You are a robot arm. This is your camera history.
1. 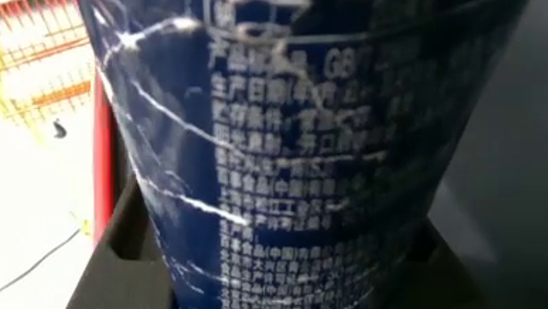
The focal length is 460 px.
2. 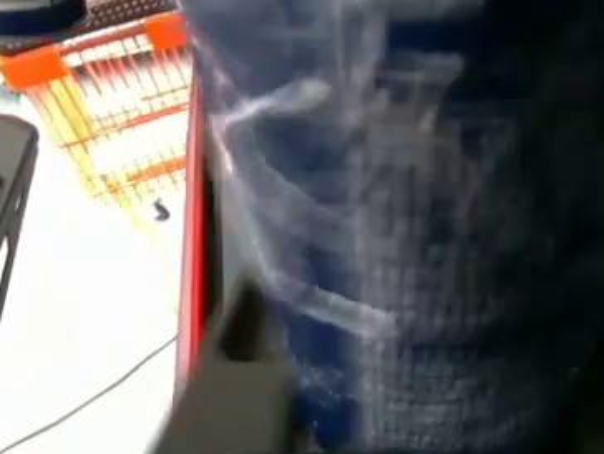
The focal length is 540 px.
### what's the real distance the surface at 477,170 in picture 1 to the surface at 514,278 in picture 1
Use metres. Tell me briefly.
~0.053m

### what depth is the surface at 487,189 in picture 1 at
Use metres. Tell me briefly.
Close to 0.220m.

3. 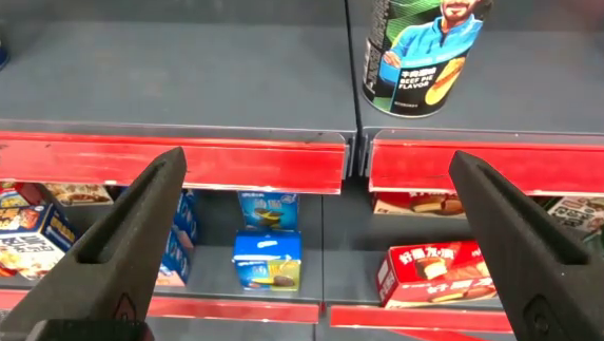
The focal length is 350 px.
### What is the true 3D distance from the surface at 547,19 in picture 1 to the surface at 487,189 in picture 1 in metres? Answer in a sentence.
I'd say 0.143m.

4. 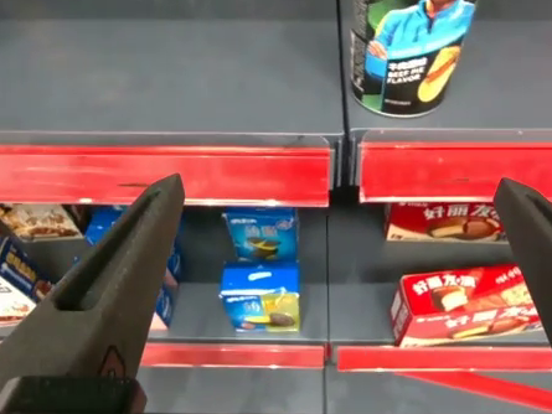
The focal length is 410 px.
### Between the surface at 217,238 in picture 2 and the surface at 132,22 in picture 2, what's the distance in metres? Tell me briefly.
roughly 0.571m

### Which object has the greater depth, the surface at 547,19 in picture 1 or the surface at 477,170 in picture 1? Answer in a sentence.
The more distant is the surface at 547,19 in picture 1.

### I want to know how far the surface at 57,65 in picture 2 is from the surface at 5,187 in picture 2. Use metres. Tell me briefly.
Roughly 0.307m.

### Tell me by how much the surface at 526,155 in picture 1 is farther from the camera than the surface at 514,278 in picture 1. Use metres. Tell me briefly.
Approximately 0.037m.

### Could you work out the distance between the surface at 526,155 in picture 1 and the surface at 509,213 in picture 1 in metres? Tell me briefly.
roughly 0.036m

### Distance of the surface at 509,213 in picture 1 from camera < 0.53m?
Yep.

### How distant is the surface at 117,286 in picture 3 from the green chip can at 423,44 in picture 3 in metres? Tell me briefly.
~0.212m

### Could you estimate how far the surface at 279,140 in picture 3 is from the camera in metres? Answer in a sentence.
It's roughly 0.255m from the lens.

